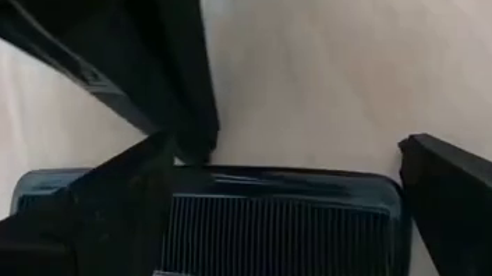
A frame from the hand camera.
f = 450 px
For the fingers to point right at the combs at (x=282, y=239), the wrist-cam view says move down.
